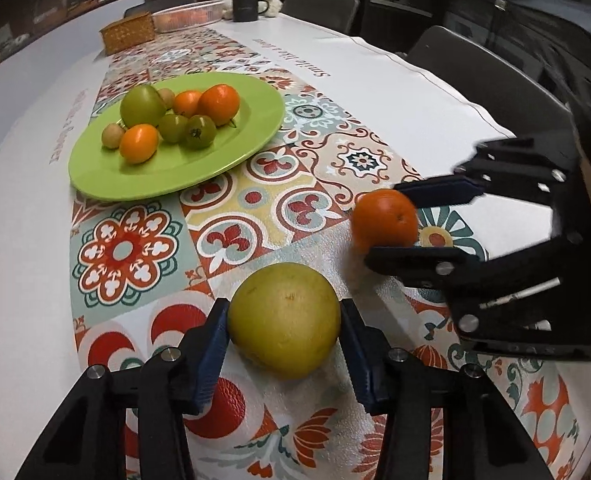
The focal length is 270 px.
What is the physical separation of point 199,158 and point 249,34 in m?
0.513

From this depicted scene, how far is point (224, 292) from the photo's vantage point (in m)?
0.143

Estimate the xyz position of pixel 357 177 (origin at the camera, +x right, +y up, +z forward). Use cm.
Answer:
(4.9, 4.9, 20.2)

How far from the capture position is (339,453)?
0.320ft

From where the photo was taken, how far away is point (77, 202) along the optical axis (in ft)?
0.572

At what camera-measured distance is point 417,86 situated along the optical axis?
1.151 ft

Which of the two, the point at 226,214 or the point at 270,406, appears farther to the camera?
the point at 226,214

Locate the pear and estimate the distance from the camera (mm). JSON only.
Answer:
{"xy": [284, 318], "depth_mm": 89}

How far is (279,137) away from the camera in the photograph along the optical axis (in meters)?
0.226

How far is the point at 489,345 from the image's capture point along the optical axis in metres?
0.066

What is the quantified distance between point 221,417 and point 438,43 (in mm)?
638

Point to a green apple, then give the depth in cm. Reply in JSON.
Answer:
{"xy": [142, 106], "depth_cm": 19.2}

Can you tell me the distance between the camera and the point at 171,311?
0.440 ft

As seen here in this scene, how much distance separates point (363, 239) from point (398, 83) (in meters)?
0.341

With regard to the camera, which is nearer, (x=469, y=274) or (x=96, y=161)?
(x=469, y=274)

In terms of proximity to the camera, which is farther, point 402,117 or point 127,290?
point 402,117

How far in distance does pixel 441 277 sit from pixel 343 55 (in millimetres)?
471

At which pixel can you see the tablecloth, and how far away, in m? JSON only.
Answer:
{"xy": [243, 207], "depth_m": 0.178}

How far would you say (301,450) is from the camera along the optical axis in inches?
3.88

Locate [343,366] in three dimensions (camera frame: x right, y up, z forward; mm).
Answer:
(25, -65, 124)
